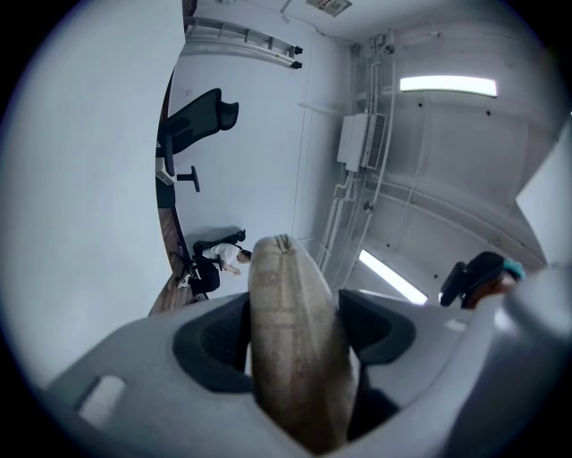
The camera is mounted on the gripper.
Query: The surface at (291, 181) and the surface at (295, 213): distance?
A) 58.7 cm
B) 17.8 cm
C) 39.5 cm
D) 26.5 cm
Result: A) 58.7 cm
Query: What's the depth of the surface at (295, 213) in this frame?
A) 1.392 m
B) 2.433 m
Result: B) 2.433 m
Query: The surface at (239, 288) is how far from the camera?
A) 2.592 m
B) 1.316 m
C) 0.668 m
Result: A) 2.592 m
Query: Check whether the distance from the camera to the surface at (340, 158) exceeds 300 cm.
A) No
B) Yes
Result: A) No
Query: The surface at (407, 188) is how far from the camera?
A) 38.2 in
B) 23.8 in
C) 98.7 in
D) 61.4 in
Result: D) 61.4 in
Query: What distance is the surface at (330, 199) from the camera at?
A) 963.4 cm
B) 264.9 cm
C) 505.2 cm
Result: B) 264.9 cm
